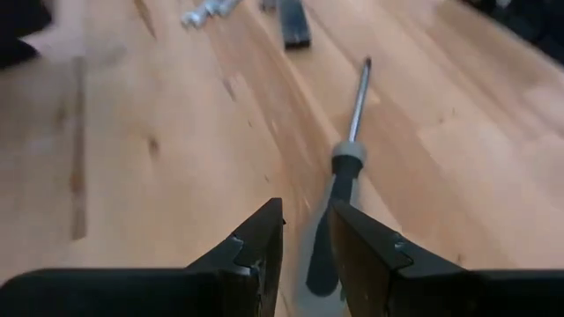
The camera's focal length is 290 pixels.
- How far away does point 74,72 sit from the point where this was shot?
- The camera is separated from point 74,72 by 26.5 cm.
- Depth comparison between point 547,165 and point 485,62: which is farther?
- Of the two, point 547,165 and point 485,62, the farther is point 485,62.
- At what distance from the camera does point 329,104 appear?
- Point 329,104 lies at roughly 21.8 cm from the camera.
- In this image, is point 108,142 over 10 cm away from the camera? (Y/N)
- Y.
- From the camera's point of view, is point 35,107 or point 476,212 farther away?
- Comparing point 476,212 with point 35,107, the object at greater depth is point 35,107.
